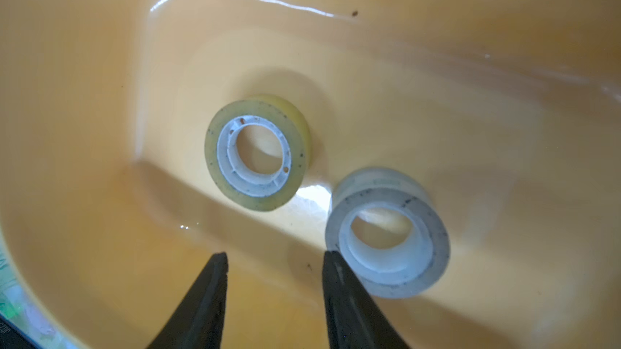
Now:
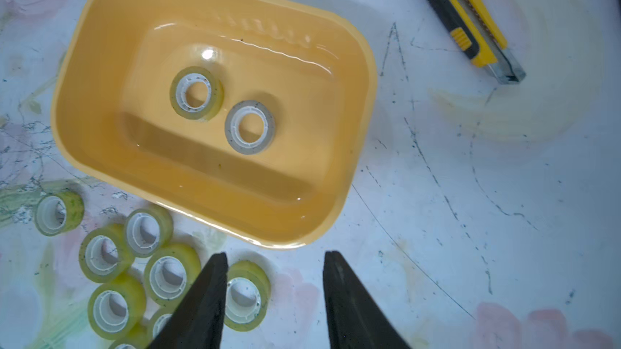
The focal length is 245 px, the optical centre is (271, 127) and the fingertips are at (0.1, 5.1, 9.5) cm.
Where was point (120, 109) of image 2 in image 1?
[135, 157]
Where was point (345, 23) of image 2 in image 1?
out of view
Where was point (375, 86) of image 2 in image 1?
out of view
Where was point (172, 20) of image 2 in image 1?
out of view
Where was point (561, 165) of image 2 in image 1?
out of view
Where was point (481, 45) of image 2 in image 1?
out of view
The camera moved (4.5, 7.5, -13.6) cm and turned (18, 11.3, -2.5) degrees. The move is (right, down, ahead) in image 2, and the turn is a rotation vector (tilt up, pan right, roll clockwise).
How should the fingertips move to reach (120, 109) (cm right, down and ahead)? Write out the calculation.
Same point in image 1: (135, 157)
Lens distortion: small
Without the rotation = (135, 157) rotated by (-18, -11.3, 2.5) degrees = (40, 244)
Parallax in y = 244 - 109 = 135 px
Pixels from centre = 244 - 127 = 117 px
Depth = (focal length · move down - pixels from centre · move ahead) / parallax = (245 · 7.5 - 117 · (-13.6)) / 135 = (1837.5 - (-1591.2)) / 135 = 3428.7 / 135 = 25.4 cm
Right of the camera = (x - centre x) · depth / focal length = (120 - 271) · 25.4 / 245 = -15.7 cm
Down from the camera = (y - centre y) · depth / focal length = (109 - 127) · 25.4 / 245 = -1.9 cm
From the fingertips = (right, down, depth) - fingertips = (-15.7, -1.9, 25.4) - (0.1, 5.1, 9.5) = (-15.8, -7.0, 15.9) cm
Is that point where the fingertips would close? no
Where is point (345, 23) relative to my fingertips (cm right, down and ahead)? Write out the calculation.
Same point in image 1: out of view, so can't triangulate
Estimated depth ≈ 17.5 cm
Right of the camera ≈ 5.3 cm
Down from the camera ≈ -7.0 cm
From the fingertips = (right, down, depth) - fingertips = (5.3, -7.0, 17.5) - (0.1, 5.1, 9.5) = (5.2, -12.1, 8.0) cm
Is that point where the fingertips would close? no
